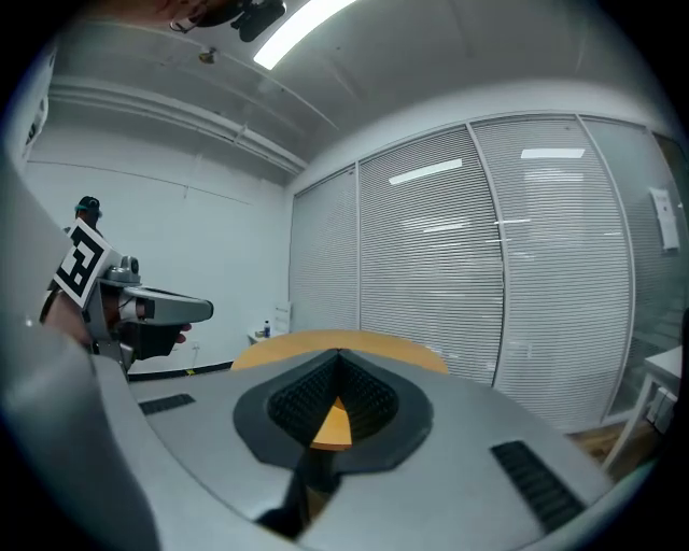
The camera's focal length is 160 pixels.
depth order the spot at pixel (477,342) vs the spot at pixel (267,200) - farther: spot at pixel (267,200)
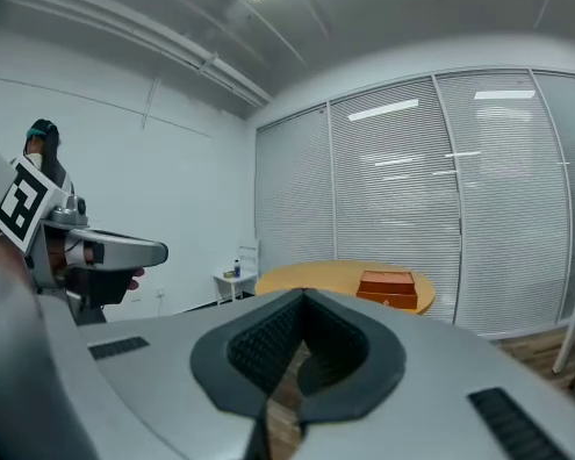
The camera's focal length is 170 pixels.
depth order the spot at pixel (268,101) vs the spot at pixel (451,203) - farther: spot at pixel (268,101)
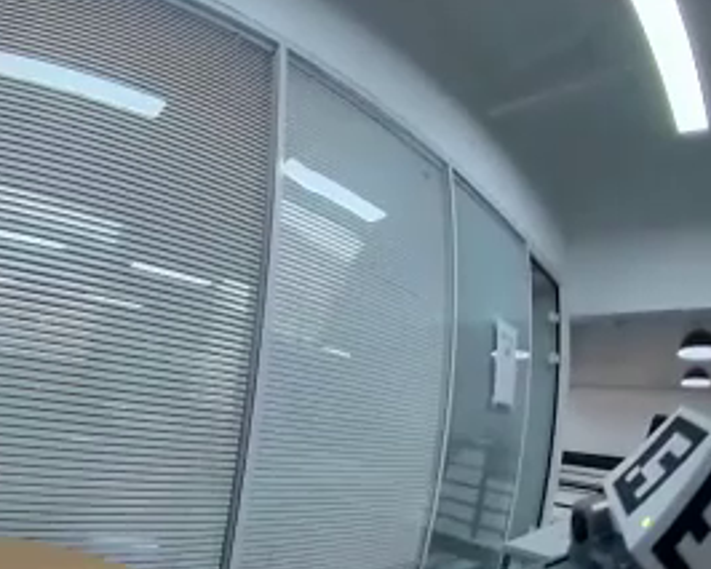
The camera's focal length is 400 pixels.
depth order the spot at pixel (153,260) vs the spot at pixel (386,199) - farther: spot at pixel (386,199)
